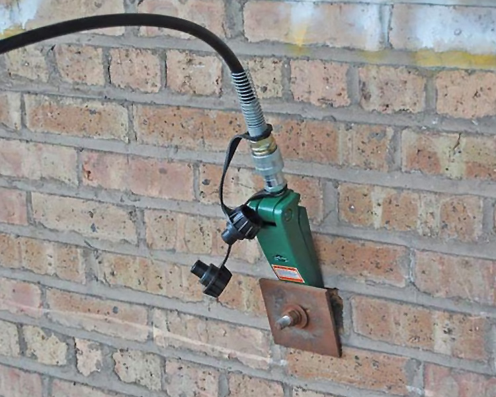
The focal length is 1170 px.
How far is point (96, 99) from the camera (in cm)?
170.1
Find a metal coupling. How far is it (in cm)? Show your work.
Position in the image: (269, 163)
Edge pixels: (261, 139), (278, 192)
Apparent span = √((278 - 261)² + (192 - 139)²) = 56 px
True span ≈ 7.1 cm
Depth = focal length · true span / apparent span = 1170 · 7.1 / 56 = 148.3 cm
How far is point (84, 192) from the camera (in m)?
1.76
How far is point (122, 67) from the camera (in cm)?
166.8
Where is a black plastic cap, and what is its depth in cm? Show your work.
Position in the image: (211, 278)
Edge pixels: (193, 264), (225, 288)
Apparent span = √((225 - 193)² + (288 - 264)²) = 40 px
True span ≈ 5.2 cm
Depth = focal length · true span / apparent span = 1170 · 5.2 / 40 = 152.1 cm
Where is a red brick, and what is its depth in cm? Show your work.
Position in the image: (420, 328)
Edge pixels: (353, 312), (483, 341)
Apparent span = √((483 - 353)² + (341 - 312)²) = 133 px
True span ≈ 18.0 cm
Depth = focal length · true span / apparent span = 1170 · 18.0 / 133 = 158.3 cm
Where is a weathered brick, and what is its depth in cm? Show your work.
Position in the image: (411, 211)
Edge pixels: (340, 202), (481, 221)
Apparent span = √((481 - 340)² + (221 - 202)²) = 142 px
True span ≈ 18.8 cm
Depth = focal length · true span / apparent span = 1170 · 18.8 / 142 = 154.9 cm
